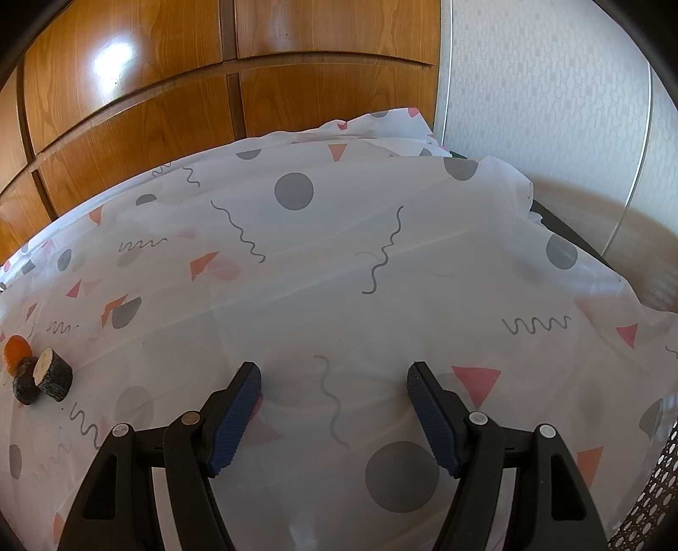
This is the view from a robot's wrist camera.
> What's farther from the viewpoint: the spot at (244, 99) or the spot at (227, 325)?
the spot at (244, 99)
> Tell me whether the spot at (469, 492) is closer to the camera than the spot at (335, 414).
yes
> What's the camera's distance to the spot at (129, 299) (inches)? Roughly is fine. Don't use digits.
six inches
